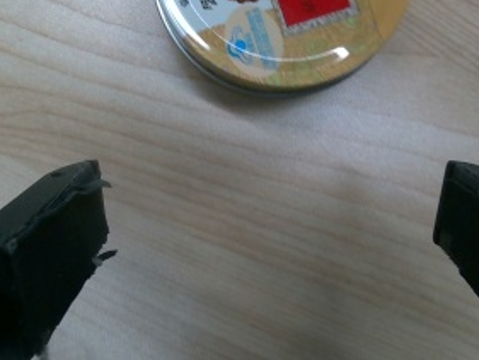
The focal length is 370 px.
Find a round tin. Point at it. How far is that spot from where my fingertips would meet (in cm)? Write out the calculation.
Where the fingertips would meet: pixel (269, 176), depth ≈ 11.2 cm
Round tin: pixel (282, 16), depth ≈ 9.5 cm
Ahead = object depth - fingertip depth = 9.5 - 11.2 = -1.7 cm
Right of the fingertips ≈ 0.2 cm
Down from the fingertips ≈ -4.2 cm
Total distance = √(ahead² + right² + down²) = √((-1.7)² + 0.2² + (-4.2)²) = 4.5 cm
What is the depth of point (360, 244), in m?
0.120
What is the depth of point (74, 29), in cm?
11.4
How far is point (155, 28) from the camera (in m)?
0.116
